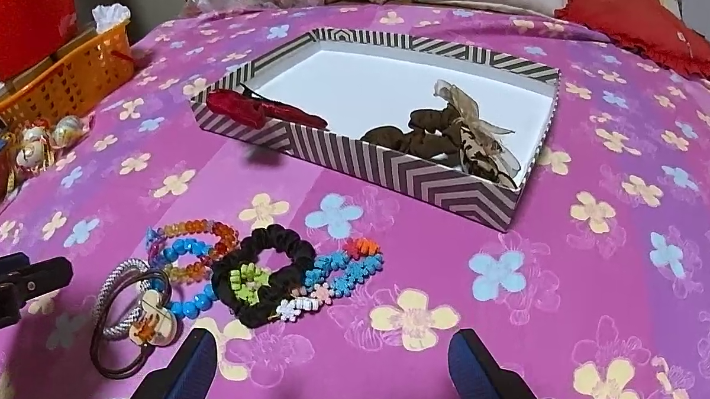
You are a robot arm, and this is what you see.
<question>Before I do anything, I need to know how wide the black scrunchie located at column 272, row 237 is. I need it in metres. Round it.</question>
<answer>0.06</answer>
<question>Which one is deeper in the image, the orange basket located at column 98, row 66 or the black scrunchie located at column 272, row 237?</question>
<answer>orange basket</answer>
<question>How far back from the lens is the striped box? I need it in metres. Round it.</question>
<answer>0.23</answer>
